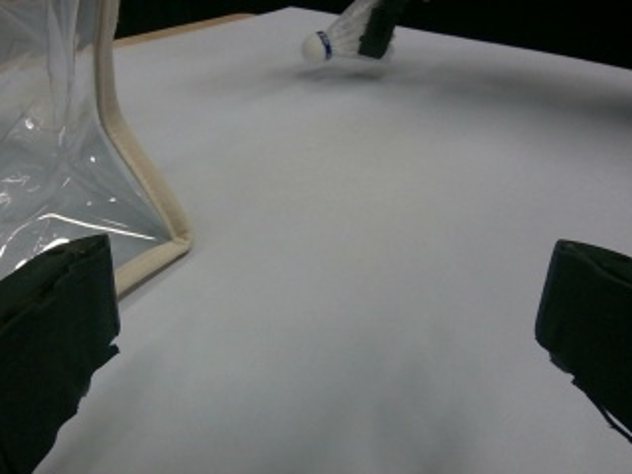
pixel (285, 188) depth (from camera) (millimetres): 252
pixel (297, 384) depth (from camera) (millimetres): 150
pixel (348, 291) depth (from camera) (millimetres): 190
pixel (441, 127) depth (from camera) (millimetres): 347
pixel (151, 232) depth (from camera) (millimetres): 204
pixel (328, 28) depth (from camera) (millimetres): 388
